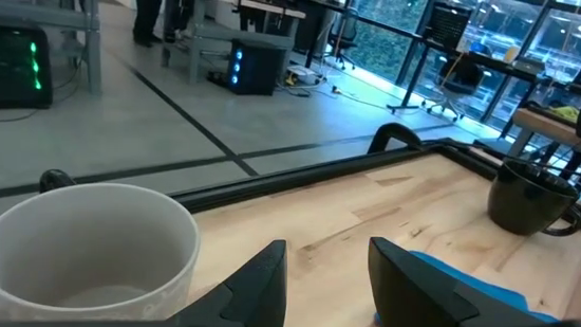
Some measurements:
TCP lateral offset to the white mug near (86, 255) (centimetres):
left: 15
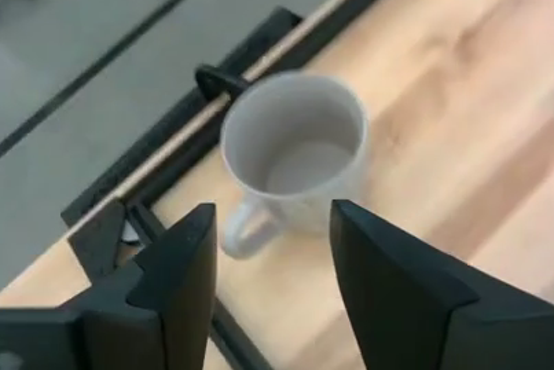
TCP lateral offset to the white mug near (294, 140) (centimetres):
right: 5
